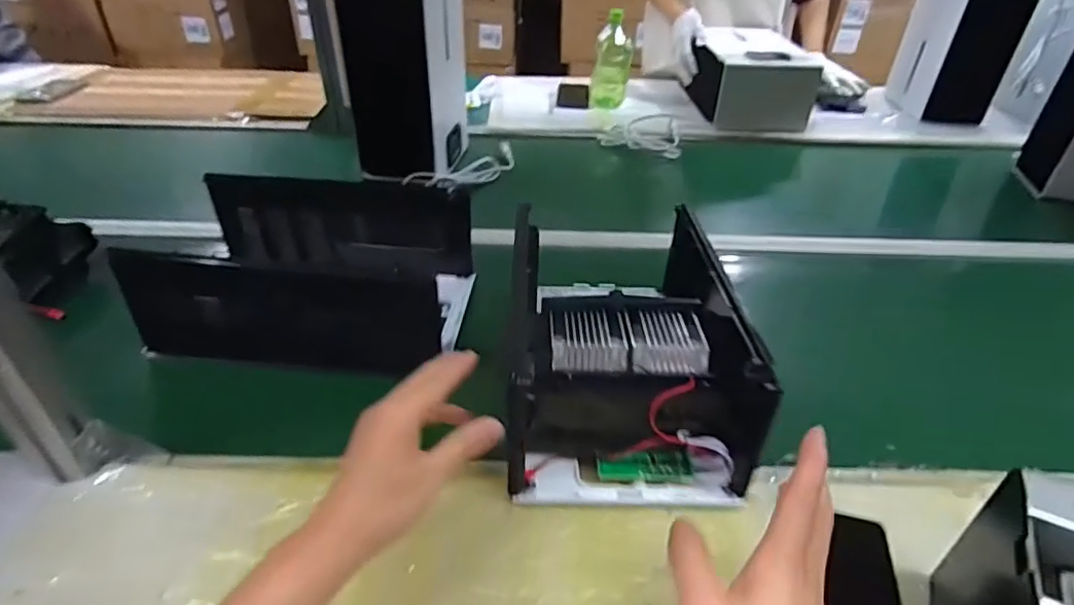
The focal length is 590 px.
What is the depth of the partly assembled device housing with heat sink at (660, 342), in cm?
57.1
